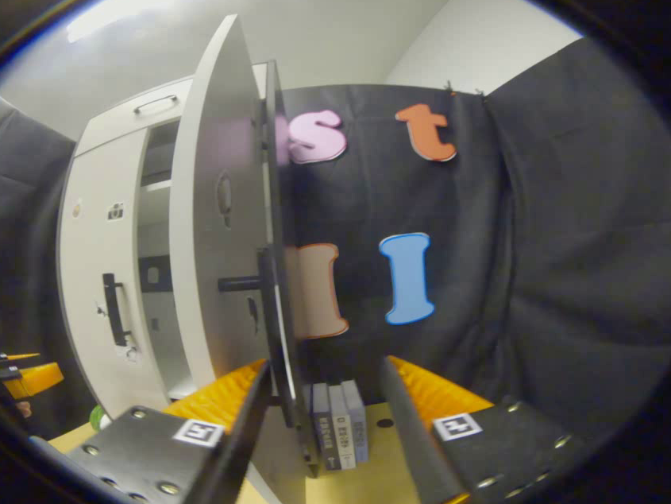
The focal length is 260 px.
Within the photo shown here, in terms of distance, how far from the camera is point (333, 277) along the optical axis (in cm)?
66.4

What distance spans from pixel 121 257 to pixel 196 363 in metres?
0.360

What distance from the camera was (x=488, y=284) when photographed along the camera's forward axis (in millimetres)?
638

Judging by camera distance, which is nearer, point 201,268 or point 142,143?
point 201,268

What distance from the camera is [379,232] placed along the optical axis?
0.664m

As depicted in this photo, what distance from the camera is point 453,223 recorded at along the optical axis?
0.665m

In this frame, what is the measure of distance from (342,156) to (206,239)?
64.4 centimetres

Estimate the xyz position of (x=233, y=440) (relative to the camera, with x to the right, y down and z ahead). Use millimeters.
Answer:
(-33, 72, 57)

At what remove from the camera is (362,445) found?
438 mm

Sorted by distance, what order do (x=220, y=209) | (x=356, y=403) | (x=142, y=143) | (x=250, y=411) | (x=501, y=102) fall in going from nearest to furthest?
(x=250, y=411) < (x=220, y=209) < (x=142, y=143) < (x=356, y=403) < (x=501, y=102)

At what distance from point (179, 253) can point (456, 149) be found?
81.8 cm

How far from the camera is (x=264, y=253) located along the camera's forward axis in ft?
0.463

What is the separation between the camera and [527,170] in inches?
23.96

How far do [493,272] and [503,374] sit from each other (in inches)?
16.20

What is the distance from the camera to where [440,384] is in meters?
0.098

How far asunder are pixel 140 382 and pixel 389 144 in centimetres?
90.5

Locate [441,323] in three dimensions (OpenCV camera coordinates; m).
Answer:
(0.301, 0.225, 0.648)

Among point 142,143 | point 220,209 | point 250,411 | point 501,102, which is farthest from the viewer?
point 501,102

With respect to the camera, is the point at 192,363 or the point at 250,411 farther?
the point at 192,363

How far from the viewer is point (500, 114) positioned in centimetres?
63.8

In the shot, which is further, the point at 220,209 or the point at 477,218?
the point at 477,218

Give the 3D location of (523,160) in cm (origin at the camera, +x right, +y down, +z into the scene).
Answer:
(62.2, -34.3, 61.1)

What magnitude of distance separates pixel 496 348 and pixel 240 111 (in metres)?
0.907
